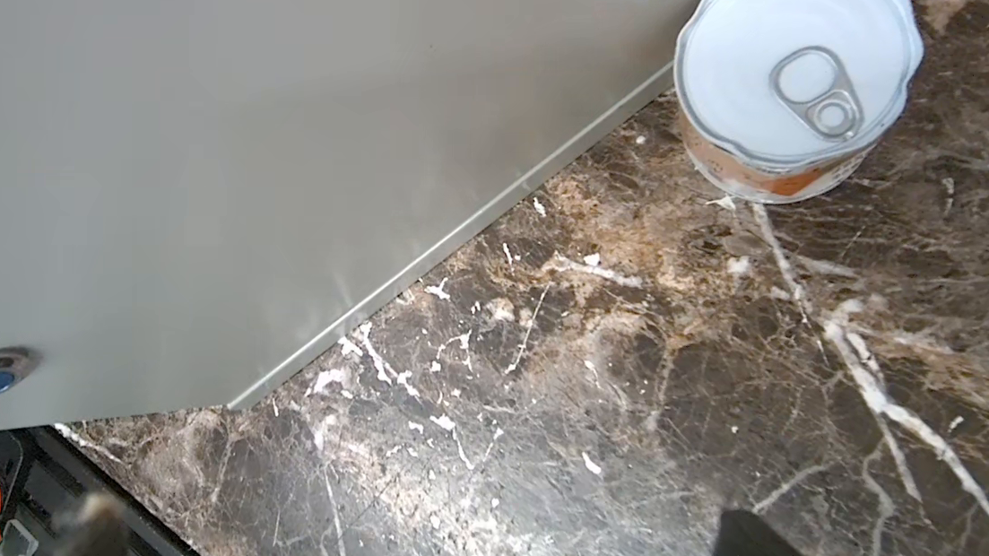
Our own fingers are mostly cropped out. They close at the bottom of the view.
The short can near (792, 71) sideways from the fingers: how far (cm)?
right by 13.4 centimetres

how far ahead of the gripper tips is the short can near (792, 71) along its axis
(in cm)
about 14.5 centimetres

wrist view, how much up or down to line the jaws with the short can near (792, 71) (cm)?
up by 3.1 centimetres

